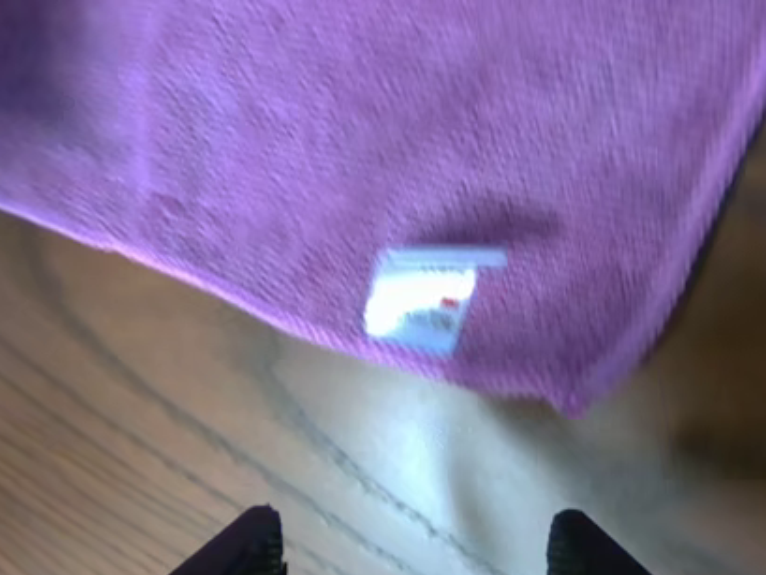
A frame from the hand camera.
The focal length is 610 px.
### Is the little white tag misaligned with the gripper by more than 0.05 metres, going by the line the gripper points along?
1: No
2: Yes
1: No

### Seen in the photo, is the purple cloth @ <244, 139> positioned left or right of the little white tag?
1: right
2: left
2: left

### The little white tag doesn't move. Which direction in the frame, up or down, does the purple cloth @ <244, 139> have to travel to reach it?
1: down
2: up
1: down

